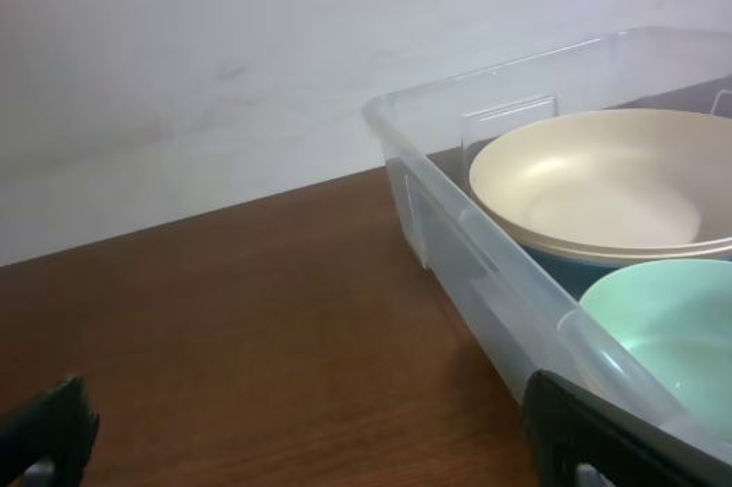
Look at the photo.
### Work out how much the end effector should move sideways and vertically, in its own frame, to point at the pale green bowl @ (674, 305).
right by 0.204 metres, down by 0.072 metres

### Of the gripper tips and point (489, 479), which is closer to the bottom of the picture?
point (489, 479)

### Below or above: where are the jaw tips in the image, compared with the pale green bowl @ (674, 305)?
below

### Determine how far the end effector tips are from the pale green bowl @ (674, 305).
0.257 metres

